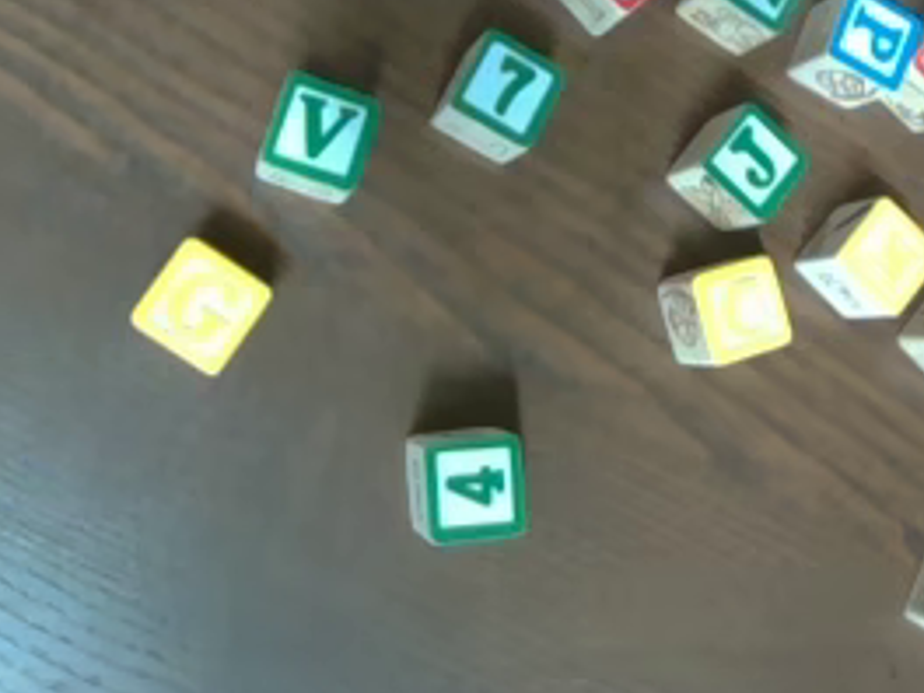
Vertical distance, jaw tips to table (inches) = 10.9
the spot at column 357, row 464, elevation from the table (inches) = 0.0
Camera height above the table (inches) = 14.7
